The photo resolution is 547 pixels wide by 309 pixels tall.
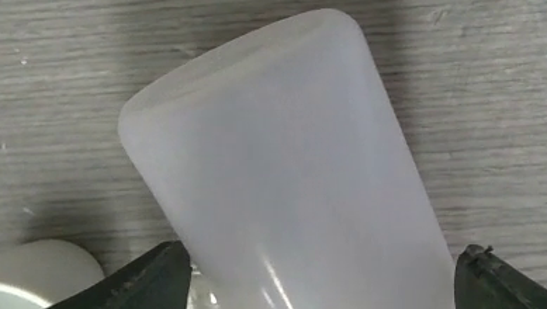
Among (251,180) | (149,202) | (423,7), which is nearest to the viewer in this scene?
(251,180)

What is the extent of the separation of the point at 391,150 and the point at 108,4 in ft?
0.28

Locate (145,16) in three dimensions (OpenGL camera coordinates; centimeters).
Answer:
(-3.3, 3.6, -16.7)

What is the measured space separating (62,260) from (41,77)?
5.3 cm

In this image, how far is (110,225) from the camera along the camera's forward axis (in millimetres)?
191

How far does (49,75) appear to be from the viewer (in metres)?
0.17

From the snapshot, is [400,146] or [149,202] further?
[149,202]

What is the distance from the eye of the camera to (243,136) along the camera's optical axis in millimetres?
124

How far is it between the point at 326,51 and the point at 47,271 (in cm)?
10.2

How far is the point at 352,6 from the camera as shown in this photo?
16.0 cm

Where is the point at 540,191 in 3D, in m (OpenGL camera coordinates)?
(0.080, -0.011, -0.174)

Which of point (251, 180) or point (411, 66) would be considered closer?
point (251, 180)

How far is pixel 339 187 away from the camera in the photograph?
0.13 metres

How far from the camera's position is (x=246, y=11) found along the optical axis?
0.536ft

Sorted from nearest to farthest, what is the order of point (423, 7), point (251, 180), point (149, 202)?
point (251, 180)
point (423, 7)
point (149, 202)

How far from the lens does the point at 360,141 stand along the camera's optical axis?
13.0 centimetres

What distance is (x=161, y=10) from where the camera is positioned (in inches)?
6.51

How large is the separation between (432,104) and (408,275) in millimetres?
54

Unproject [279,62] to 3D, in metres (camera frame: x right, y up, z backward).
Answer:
(0.002, 0.018, -0.124)

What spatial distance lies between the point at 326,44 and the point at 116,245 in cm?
10.3

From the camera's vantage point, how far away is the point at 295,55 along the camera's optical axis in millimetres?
125

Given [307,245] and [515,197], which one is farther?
[515,197]

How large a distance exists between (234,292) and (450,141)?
77mm
